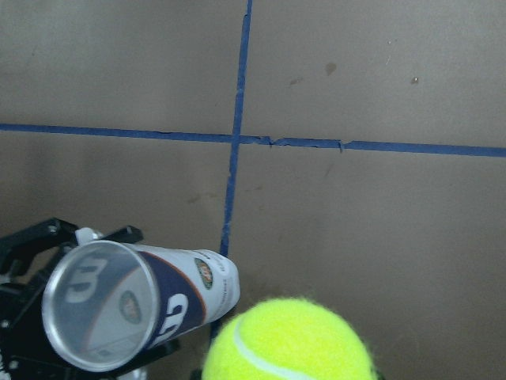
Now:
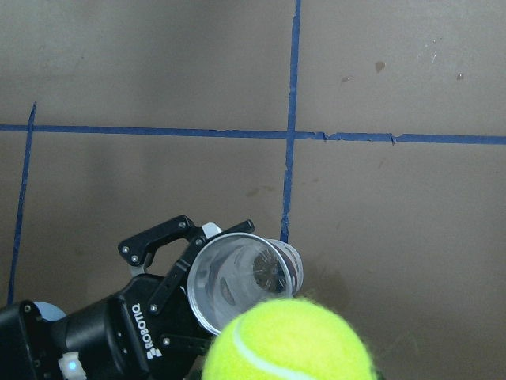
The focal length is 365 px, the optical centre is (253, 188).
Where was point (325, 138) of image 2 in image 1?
[270, 144]
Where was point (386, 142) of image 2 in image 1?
[334, 149]
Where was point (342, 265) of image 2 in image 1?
[283, 281]
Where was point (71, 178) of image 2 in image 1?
[12, 178]
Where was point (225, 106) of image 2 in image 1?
[170, 107]
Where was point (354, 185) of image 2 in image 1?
[299, 194]
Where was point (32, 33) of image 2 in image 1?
out of view
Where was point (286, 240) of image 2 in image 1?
[226, 251]
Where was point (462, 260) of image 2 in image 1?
[411, 280]
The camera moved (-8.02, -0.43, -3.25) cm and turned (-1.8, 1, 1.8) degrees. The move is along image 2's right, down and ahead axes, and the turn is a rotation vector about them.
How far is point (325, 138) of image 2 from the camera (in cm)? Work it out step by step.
Same point in image 1: (270, 144)
Lens distortion: small
With the camera's turn undone = (270, 144) rotated by (1.8, -1, -1.8) degrees = (262, 132)
Shift in x = 262 - 325 = -63 px
Pixels from centre = 262 - 253 = 9 px
Depth = (focal length * move right - pixels from centre * move ahead) / shift = (365 * (-8.02) - 9 * (-3.25)) / (-63) = (-2927.3 - (-29.25)) / (-63) = -2898.05 / (-63) = 46.0 cm
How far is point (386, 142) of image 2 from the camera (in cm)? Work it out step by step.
Same point in image 1: (334, 149)
Lens distortion: small
With the camera's turn undone = (334, 149) rotated by (1.8, -1, -1.8) degrees = (326, 135)
Shift in x = 326 - 386 = -60 px
Pixels from centre = 326 - 253 = 73 px
Depth = (focal length * move right - pixels from centre * move ahead) / shift = (365 * (-8.02) - 73 * (-3.25)) / (-60) = (-2927.3 - (-237.25)) / (-60) = -2690.05 / (-60) = 44.8 cm
